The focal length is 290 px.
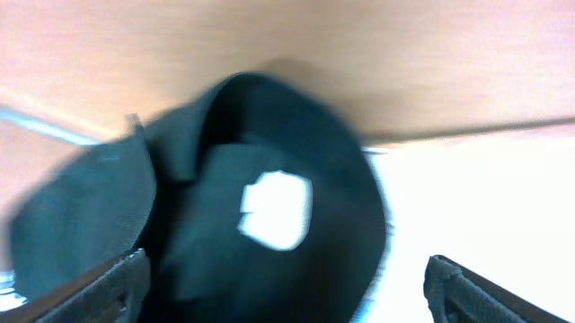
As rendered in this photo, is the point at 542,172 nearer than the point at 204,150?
No

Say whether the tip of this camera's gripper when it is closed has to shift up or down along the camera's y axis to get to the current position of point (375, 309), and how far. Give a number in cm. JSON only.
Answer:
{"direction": "down", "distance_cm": 11.5}

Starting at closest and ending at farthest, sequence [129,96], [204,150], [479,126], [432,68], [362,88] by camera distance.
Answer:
1. [204,150]
2. [432,68]
3. [362,88]
4. [129,96]
5. [479,126]

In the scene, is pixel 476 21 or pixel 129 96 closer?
pixel 476 21

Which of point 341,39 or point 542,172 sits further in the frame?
point 542,172

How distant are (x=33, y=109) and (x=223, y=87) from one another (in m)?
0.306

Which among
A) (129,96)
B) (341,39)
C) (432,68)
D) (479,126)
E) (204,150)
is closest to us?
(204,150)

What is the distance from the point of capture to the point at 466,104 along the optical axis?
25.9cm

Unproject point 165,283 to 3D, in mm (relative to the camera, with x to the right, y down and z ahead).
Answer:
(-54, 54, 128)

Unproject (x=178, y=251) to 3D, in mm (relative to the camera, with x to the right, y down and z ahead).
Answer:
(-51, 41, 133)

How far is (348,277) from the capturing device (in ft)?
0.397

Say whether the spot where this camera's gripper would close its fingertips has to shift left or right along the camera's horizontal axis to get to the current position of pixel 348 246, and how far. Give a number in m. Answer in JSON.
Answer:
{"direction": "right", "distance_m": 0.027}

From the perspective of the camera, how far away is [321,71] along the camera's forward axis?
0.219 meters

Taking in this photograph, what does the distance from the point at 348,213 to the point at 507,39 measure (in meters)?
0.152

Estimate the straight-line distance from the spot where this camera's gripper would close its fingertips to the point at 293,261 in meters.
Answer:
0.034

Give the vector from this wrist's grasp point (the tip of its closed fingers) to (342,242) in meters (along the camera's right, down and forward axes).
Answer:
(0.025, 0.002, 0.034)

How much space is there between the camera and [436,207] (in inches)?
12.14

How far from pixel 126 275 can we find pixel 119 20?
0.162 m

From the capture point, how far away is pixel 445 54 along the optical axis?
0.636ft

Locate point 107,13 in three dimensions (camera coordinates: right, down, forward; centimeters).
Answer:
(-10.7, -8.8, 17.0)

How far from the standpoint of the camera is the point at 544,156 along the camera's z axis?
0.291 meters

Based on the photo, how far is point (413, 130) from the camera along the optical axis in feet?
1.056

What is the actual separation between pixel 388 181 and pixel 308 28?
217 millimetres

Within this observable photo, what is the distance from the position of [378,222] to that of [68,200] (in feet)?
0.609

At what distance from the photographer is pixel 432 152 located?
33.1 centimetres

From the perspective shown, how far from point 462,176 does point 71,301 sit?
34.1cm

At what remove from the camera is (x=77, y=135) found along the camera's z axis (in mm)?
420
